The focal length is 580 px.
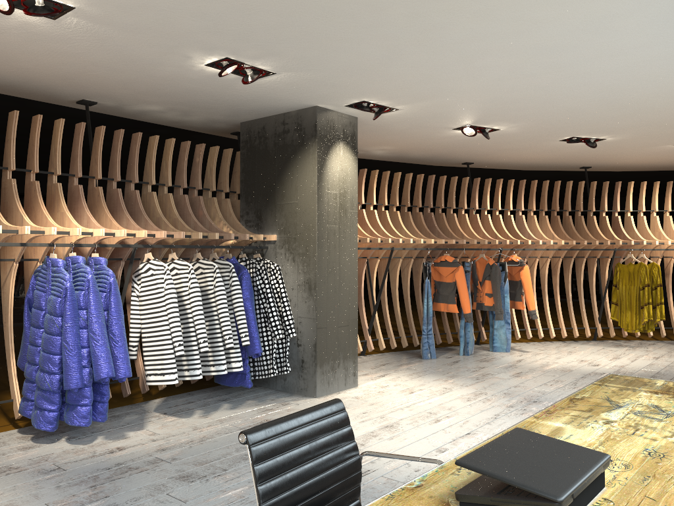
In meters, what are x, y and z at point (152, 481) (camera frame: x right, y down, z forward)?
(-1.10, 1.43, 3.49)

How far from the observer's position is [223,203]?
21.0 feet

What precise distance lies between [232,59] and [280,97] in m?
1.08

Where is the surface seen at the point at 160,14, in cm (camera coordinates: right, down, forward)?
(-104, -135, 346)

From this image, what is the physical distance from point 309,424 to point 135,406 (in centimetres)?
389

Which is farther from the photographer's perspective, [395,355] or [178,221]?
[395,355]

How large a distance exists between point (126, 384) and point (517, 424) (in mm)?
4102

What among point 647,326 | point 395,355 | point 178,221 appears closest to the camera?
point 178,221

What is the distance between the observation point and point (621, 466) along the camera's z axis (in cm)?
167

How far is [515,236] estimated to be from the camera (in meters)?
8.86

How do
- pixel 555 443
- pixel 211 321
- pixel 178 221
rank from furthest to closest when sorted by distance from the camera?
1. pixel 178 221
2. pixel 211 321
3. pixel 555 443

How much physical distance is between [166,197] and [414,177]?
6.83 metres

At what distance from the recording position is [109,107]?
18.5 ft

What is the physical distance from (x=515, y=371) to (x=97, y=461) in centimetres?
470

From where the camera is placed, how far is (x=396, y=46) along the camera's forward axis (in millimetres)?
3988

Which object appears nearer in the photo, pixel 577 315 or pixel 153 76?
pixel 153 76

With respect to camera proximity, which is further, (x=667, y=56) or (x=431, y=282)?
(x=431, y=282)

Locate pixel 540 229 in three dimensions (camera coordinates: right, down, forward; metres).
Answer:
(3.12, -0.20, 8.96)

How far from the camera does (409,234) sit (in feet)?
26.1

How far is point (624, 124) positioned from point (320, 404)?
5.79 m

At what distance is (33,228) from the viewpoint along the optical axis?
4.40 metres

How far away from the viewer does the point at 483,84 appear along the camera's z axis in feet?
16.0

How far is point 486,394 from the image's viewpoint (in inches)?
222
